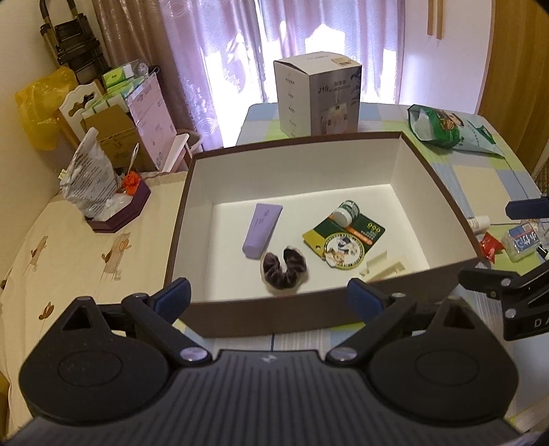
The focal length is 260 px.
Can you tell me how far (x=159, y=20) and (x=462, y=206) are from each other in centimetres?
171.0

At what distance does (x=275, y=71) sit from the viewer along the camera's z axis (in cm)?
47.7

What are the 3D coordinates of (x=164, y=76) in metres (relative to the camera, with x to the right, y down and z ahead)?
(-0.697, -0.946, 1.412)

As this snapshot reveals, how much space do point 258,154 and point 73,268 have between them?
0.878 metres

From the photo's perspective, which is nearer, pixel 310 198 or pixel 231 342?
pixel 231 342

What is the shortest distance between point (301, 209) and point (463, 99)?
2.717 feet

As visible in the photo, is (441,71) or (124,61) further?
(124,61)

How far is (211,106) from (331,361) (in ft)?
5.708

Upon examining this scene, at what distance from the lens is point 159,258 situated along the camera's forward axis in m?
0.739

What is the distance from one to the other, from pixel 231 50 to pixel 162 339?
1606 mm

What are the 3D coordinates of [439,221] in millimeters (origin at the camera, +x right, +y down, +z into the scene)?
(231, 4, 293)

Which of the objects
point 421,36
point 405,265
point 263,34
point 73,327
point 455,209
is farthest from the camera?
point 263,34

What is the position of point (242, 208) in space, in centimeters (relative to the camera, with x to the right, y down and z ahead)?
(-4.7, -1.9, 44.6)

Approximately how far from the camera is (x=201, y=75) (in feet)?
4.543

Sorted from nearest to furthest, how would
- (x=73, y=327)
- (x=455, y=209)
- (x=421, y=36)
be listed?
(x=73, y=327)
(x=455, y=209)
(x=421, y=36)

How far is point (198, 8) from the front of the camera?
3.435 ft

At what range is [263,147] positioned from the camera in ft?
1.231

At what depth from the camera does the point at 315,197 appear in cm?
44.4

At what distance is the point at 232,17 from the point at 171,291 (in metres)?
1.558

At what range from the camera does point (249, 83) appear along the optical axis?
4.765 ft

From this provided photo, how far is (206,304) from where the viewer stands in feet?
0.706

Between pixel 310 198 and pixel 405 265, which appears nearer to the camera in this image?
pixel 405 265

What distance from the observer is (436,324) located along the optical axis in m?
0.066
